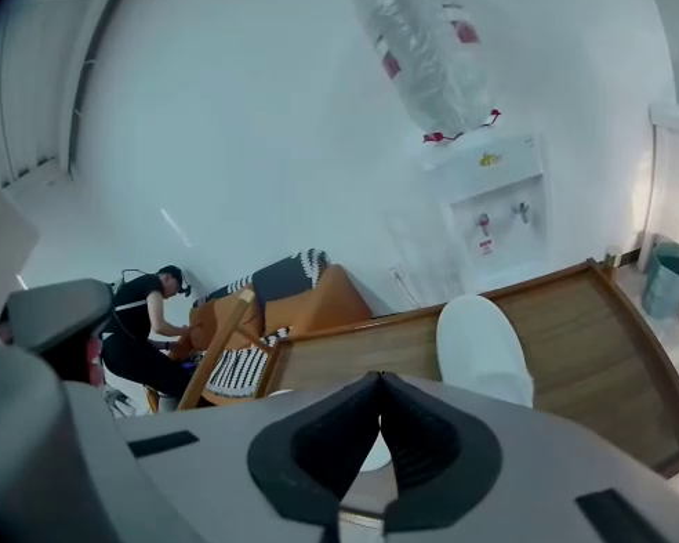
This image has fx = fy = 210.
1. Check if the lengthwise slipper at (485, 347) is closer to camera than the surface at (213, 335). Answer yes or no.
Yes.
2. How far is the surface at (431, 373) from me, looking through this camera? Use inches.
Close to 9.9 in.
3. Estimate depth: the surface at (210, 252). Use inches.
The depth is 51.8 in.
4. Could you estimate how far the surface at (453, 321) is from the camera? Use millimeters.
The surface at (453, 321) sits about 258 mm away.
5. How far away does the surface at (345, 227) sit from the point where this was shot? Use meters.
Close to 0.914 m.
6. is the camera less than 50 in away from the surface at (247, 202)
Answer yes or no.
Yes.
